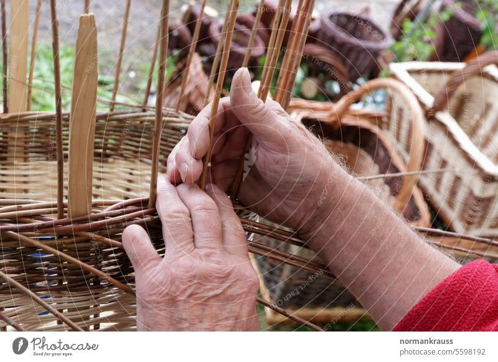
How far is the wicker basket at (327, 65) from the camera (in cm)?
131.2
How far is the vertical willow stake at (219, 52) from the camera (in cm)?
56.5
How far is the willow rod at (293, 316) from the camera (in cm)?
41.5
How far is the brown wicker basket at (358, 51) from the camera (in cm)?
144.6
